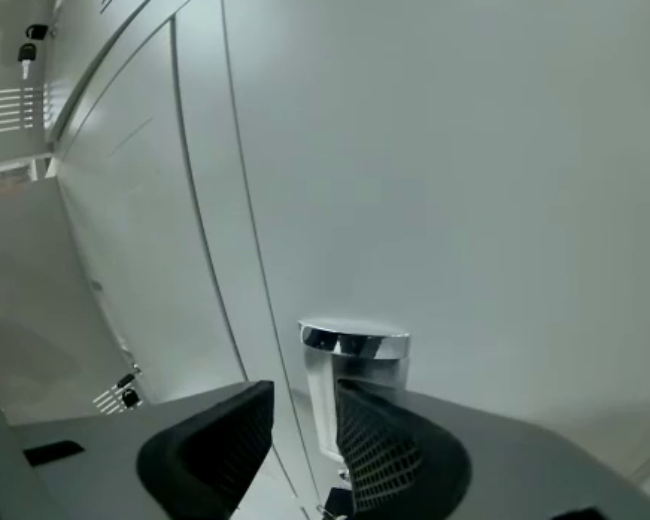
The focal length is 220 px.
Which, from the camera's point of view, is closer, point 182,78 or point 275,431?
point 182,78

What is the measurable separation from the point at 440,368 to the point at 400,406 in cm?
2.1

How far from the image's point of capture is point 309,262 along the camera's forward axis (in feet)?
0.238

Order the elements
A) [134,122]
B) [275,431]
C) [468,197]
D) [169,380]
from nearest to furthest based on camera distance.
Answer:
1. [468,197]
2. [134,122]
3. [275,431]
4. [169,380]

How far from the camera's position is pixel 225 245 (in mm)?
84

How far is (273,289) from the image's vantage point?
82 mm

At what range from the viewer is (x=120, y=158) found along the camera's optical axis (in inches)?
3.77

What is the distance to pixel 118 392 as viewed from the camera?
9.24 inches

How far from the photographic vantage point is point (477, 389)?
63 millimetres

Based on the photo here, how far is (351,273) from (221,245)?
5.3cm

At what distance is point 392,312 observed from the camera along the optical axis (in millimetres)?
67

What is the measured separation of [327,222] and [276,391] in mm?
91

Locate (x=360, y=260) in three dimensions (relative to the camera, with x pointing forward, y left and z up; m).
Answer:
(0.066, -0.010, 0.000)

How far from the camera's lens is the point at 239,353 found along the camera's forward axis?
0.105 m

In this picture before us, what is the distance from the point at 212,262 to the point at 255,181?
1.68 inches

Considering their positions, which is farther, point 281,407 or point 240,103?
point 281,407

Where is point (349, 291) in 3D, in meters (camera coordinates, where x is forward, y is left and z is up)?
(0.070, -0.008, -0.010)

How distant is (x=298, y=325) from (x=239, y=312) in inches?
1.19

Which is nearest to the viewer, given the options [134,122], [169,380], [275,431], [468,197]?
[468,197]

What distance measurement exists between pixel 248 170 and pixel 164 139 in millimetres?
51

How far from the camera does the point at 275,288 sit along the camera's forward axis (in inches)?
3.21

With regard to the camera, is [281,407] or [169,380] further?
[169,380]

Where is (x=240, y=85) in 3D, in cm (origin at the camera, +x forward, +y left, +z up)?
(6.1, 2.6, 5.8)
